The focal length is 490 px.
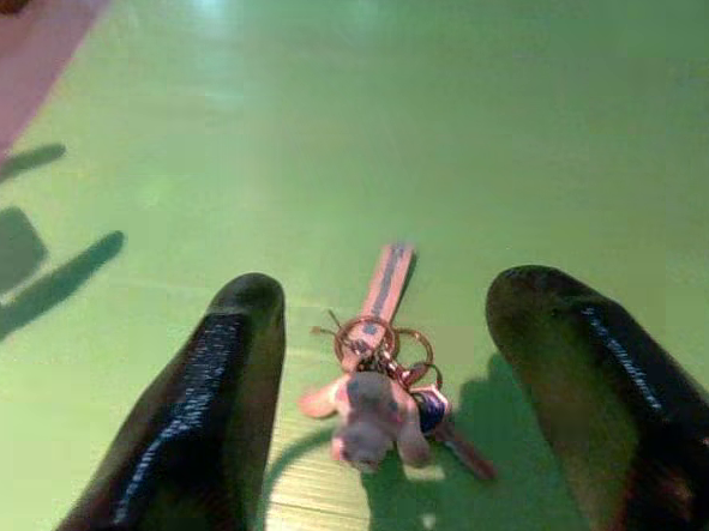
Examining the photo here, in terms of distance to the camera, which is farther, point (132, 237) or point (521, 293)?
point (132, 237)

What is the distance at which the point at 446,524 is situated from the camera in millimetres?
182

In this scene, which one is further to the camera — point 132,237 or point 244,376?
point 132,237

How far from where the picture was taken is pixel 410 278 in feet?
0.780

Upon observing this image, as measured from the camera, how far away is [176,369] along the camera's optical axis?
67mm

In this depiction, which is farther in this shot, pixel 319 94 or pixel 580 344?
pixel 319 94

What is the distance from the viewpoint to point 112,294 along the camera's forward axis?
24.1 centimetres

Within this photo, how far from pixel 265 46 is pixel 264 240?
16.3 cm

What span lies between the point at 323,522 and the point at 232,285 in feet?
0.421

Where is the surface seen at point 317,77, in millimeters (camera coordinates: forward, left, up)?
(320, 25, 124)

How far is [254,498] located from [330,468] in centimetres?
12.7

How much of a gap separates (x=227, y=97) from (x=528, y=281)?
27.1 centimetres

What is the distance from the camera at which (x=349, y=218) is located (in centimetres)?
25.9

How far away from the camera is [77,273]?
0.813ft

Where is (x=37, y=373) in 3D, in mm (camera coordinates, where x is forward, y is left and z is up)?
(222, 145, -49)

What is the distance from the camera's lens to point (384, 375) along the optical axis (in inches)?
7.84

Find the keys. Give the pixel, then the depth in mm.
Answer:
(383, 393), 187 mm

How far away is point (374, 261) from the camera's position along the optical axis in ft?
0.802
